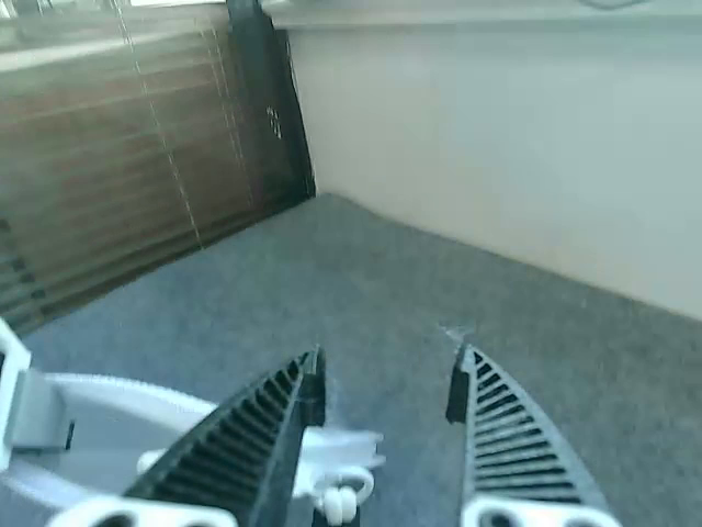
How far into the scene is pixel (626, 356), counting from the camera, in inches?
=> Around 16 in
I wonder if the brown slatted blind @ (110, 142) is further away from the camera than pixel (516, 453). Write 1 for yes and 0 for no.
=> 1
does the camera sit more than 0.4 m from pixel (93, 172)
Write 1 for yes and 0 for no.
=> 1
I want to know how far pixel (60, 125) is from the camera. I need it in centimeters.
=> Around 55 cm
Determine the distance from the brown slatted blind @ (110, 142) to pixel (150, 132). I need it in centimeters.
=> Around 5 cm
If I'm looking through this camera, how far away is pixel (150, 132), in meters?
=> Around 0.61 m
